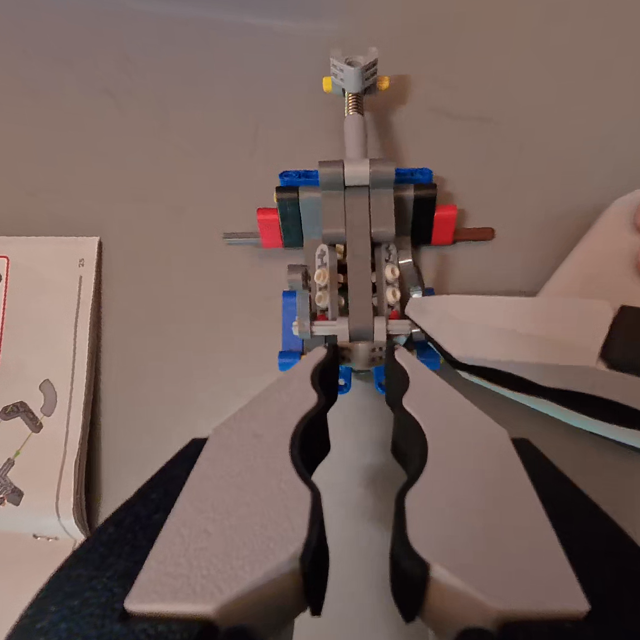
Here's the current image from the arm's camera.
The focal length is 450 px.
### What distance separates the surface at x=632, y=445 from the camera? Reply in plain English.
The camera is 0.133 meters from the surface at x=632, y=445.

### how far apart the surface at x=12, y=61 and the surface at x=632, y=445
Reply in plain English.
Around 0.298 meters, point to point.

### Which object lies further away from the lens, the surface at x=6, y=439 or the surface at x=336, y=248? Reply in plain English.
The surface at x=6, y=439 is the more distant one.

### Tell me how far into the scene the surface at x=12, y=61 sits, measured from the camera. Reply in plain English.
I'd say 0.237 meters.

